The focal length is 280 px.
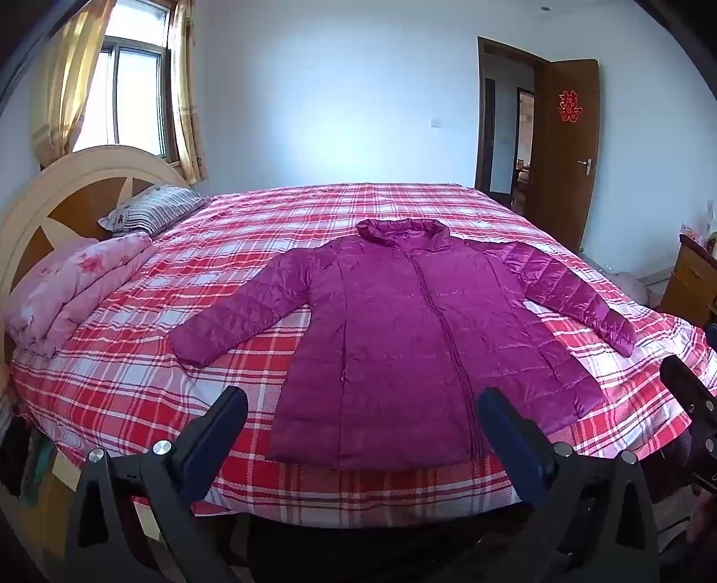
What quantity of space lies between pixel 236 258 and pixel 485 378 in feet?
2.157

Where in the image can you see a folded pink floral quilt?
[67, 292]

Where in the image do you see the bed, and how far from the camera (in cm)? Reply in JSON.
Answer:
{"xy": [135, 386], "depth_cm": 31.6}

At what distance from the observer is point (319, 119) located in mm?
1983

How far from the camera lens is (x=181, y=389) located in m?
0.327

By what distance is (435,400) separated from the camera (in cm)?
31.6

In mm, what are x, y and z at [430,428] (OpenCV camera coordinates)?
(80, 137, 290)

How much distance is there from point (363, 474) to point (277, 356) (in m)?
0.217

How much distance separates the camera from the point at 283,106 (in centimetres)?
187.3

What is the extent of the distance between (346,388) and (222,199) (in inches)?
61.64

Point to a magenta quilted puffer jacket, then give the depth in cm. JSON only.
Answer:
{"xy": [399, 332], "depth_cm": 40.2}

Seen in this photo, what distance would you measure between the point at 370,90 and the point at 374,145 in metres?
0.544

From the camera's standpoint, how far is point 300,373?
0.354m

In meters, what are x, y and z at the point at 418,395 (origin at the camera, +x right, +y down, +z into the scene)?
(0.071, 0.106, 0.323)

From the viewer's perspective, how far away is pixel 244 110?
6.013 ft

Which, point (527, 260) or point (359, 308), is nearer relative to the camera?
point (359, 308)

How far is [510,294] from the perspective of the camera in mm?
473

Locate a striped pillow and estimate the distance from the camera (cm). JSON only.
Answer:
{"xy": [153, 211], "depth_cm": 94.4}

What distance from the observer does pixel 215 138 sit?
194.2cm

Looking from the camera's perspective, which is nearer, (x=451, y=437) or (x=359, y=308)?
(x=451, y=437)

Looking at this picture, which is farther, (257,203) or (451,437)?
(257,203)
